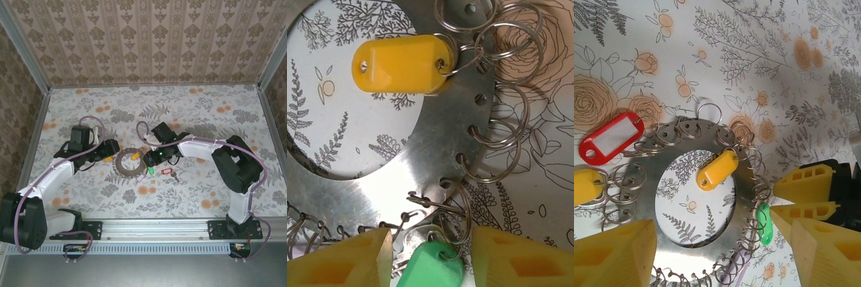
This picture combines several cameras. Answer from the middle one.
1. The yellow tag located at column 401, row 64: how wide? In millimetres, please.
24 mm
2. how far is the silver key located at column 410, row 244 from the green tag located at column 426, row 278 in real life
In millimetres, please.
15 mm
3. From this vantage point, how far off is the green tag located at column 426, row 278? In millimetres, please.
111 mm
